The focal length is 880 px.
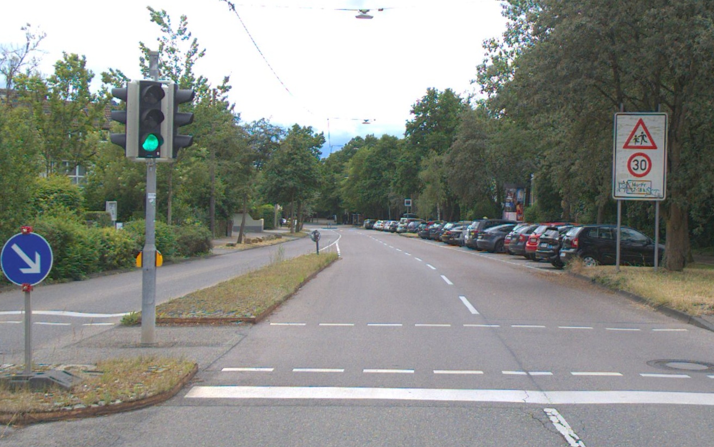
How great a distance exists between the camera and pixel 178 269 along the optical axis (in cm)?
2583

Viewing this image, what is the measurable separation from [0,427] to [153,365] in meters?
1.90

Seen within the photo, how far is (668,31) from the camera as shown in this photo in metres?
18.5

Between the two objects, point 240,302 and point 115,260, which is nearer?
point 240,302

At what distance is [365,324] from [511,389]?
4.97m

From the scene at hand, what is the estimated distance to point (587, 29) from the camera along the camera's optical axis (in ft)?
63.8

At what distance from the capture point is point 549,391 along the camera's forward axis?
25.3ft

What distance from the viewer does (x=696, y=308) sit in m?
13.7

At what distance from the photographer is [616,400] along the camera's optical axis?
290 inches

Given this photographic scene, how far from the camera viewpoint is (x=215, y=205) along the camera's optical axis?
5619 centimetres

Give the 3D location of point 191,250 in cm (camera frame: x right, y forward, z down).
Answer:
(-618, 3341, 98)

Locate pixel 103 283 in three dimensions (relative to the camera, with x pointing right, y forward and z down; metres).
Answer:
(-5.76, 20.46, 1.29)

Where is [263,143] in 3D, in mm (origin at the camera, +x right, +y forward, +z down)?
(-5028, 47440, -4102)

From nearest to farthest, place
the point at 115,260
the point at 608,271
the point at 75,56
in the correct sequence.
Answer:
the point at 608,271, the point at 115,260, the point at 75,56

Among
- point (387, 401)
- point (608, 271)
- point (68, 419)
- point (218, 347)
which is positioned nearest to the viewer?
point (68, 419)

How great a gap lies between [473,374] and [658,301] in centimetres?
805

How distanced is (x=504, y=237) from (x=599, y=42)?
20.5 metres

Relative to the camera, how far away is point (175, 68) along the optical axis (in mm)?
31644

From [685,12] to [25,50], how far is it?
39.7 meters

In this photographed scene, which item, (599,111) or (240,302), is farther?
(599,111)

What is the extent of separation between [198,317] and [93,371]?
4.93 m

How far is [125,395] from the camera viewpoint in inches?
275

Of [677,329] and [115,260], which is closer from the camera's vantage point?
[677,329]
